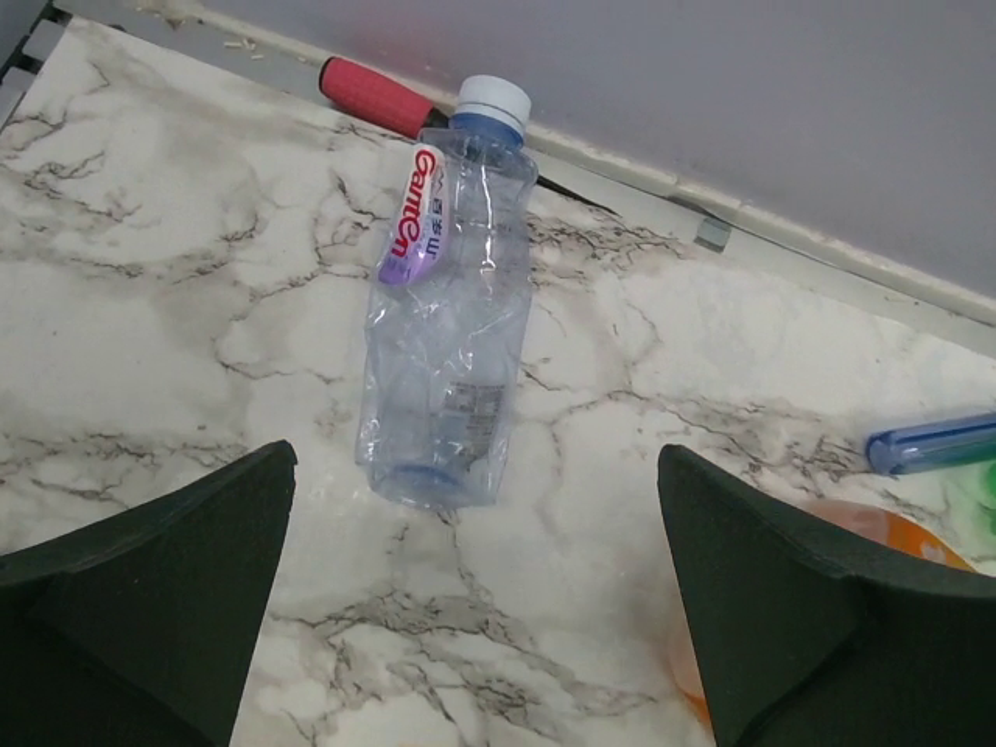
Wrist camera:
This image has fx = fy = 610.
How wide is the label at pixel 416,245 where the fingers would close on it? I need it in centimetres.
I'd estimate 2.1 cm.
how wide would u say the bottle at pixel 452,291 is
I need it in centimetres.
Something like 7.0 cm.
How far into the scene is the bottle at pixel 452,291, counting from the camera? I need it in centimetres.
Around 27.2 cm.
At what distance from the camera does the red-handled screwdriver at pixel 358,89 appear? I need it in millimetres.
Estimated at 289 mm.
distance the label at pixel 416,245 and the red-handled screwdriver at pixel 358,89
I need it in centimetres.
Around 9.4 cm.
